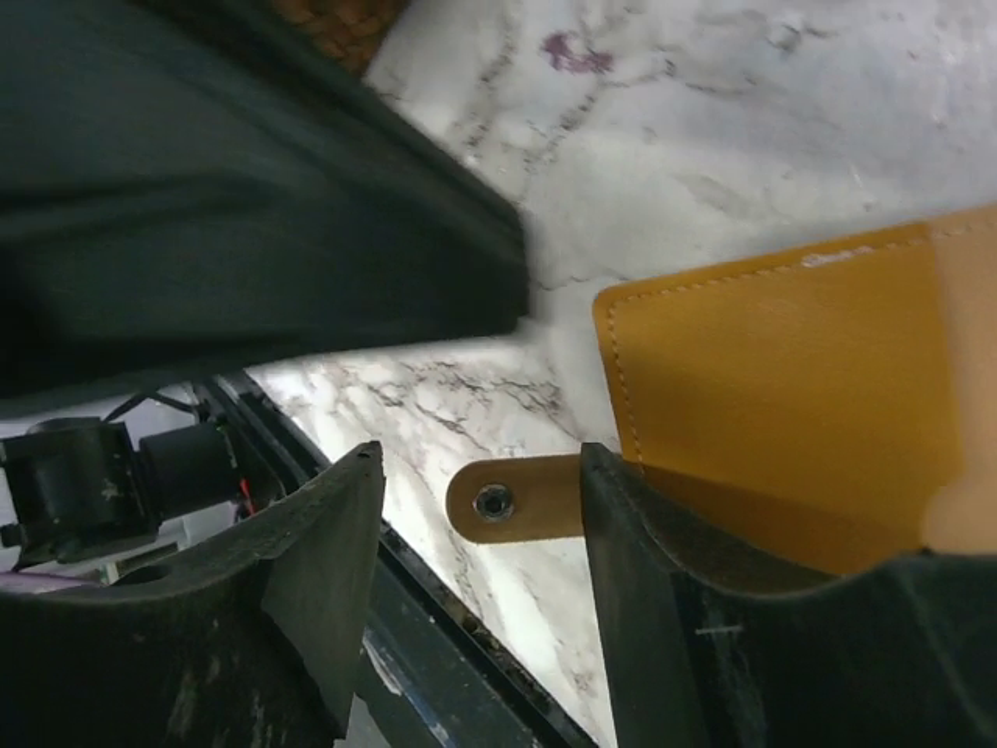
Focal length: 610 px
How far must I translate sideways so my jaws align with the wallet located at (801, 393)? right: 5.9 cm
